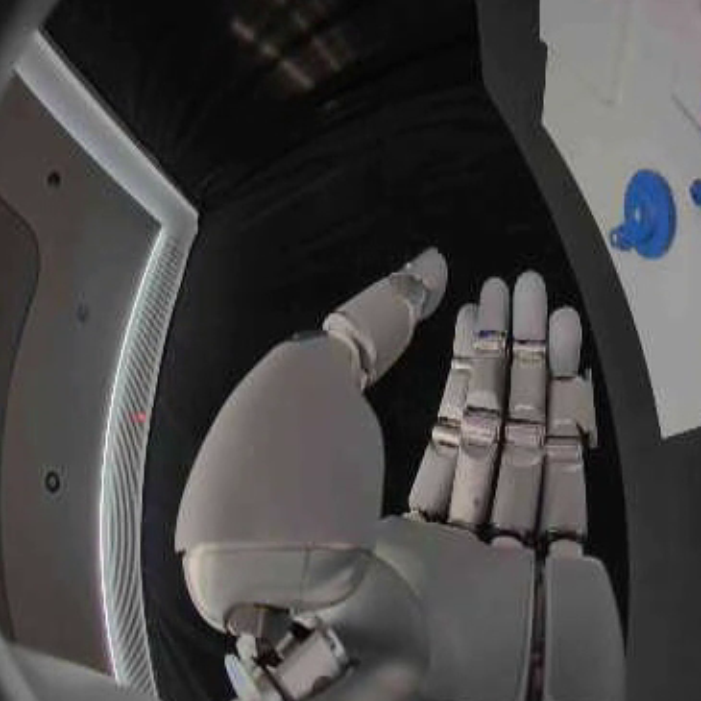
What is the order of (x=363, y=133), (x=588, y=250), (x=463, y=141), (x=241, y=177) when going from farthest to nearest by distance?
(x=241, y=177)
(x=363, y=133)
(x=463, y=141)
(x=588, y=250)

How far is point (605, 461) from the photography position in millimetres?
229

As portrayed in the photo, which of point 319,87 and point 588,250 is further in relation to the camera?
point 319,87

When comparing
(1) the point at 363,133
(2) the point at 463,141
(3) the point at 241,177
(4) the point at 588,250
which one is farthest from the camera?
(3) the point at 241,177

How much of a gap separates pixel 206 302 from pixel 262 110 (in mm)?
782

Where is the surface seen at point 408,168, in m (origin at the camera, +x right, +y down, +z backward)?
(0.171, -0.478, -0.764)

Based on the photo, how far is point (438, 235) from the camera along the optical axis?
2.058 ft

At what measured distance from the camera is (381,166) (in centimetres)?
82.7

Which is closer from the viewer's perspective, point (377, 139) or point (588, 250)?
point (588, 250)

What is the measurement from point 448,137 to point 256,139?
38.40 inches

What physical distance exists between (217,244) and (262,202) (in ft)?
1.110

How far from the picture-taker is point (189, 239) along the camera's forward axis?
1563 mm

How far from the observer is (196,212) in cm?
162.6

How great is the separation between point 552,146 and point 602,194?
5.85 inches

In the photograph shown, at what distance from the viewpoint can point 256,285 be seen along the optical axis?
991 millimetres

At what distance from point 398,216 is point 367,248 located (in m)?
0.119

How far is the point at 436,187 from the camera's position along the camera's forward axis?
0.682 m

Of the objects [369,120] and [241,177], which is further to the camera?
[241,177]

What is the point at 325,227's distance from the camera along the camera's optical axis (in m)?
0.869

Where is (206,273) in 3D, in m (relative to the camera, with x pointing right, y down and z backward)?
(-0.769, -0.327, -1.283)

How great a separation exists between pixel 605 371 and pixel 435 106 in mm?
954

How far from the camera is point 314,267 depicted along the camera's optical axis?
84.2 cm

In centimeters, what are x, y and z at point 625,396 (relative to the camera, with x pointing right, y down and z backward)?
(32.6, 4.0, -19.8)
